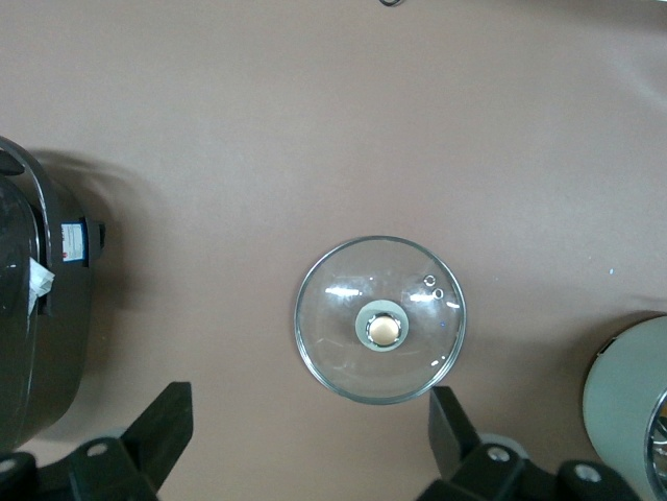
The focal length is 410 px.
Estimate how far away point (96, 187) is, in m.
0.57
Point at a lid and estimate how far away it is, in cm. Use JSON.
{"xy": [340, 334], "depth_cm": 57.4}
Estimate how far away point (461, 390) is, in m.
0.58
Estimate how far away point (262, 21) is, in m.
0.55
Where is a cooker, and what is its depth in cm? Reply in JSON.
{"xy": [32, 313], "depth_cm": 42.8}
